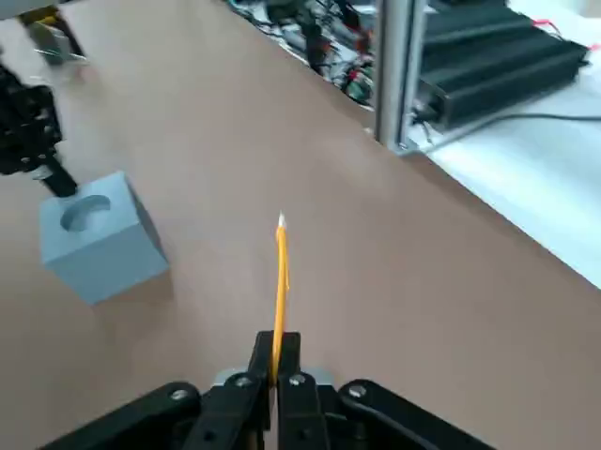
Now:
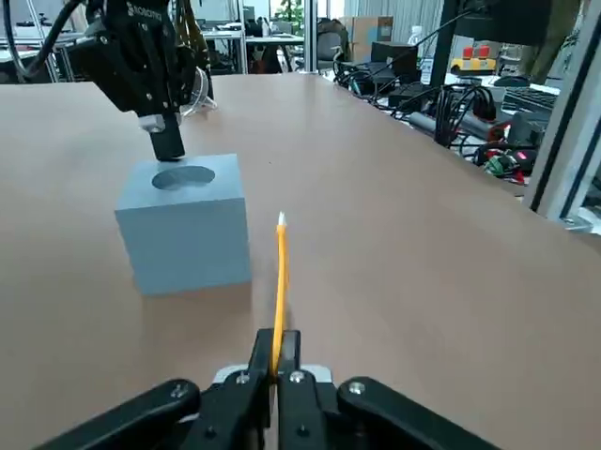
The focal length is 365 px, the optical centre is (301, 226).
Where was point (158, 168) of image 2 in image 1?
[61, 208]
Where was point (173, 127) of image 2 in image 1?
[58, 169]
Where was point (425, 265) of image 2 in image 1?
[295, 216]
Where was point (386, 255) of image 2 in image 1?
[267, 214]
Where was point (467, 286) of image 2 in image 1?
[324, 227]
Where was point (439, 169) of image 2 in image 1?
[310, 104]
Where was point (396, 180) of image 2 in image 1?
[273, 128]
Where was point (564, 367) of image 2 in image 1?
[378, 275]
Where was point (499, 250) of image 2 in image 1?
[349, 187]
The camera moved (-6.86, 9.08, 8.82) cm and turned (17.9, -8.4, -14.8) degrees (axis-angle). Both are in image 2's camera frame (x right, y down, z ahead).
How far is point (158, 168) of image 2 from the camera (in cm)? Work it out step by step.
In image 1: (61, 208)
Lens distortion: small
With the camera's turn undone = (61, 208) rotated by (-17.9, 8.4, 14.8) degrees = (127, 269)
Shift in y = 269 − 168 = 101 px
Pixels from centre = 269 − 226 = 43 px
Depth = (focal length × move down − pixels from centre × move ahead) ÷ shift = (365 × 9.08 − 43 × 8.82) ÷ 101 = (3314.2 − 379.26) ÷ 101 = 2934.94 ÷ 101 = 29.1 cm
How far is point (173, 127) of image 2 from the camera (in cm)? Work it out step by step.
In image 1: (58, 169)
Lens distortion: small
With the camera's turn undone = (58, 169) rotated by (-17.9, 8.4, 14.8) degrees = (139, 235)
Shift in y = 235 − 127 = 108 px
Pixels from centre = 235 − 226 = 9 px
Depth = (focal length × move down − pixels from centre × move ahead) ÷ shift = (365 × 9.08 − 9 × 8.82) ÷ 108 = (3314.2 − 79.38) ÷ 108 = 3234.82 ÷ 108 = 30.0 cm
